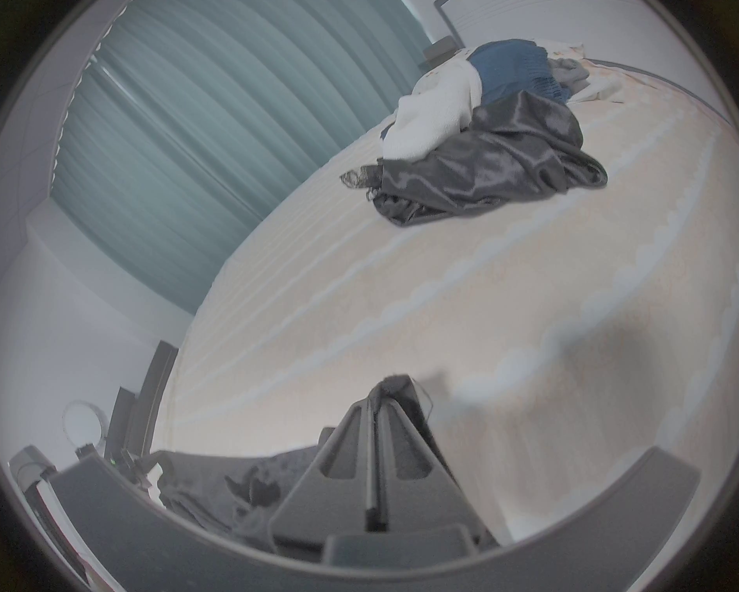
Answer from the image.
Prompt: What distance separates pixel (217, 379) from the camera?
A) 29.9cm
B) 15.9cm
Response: A)

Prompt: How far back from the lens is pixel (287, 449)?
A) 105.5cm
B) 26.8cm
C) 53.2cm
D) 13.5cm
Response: D)

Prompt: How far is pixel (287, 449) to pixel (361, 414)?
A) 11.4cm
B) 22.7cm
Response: A)

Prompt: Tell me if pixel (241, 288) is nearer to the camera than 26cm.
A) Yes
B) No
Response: B)

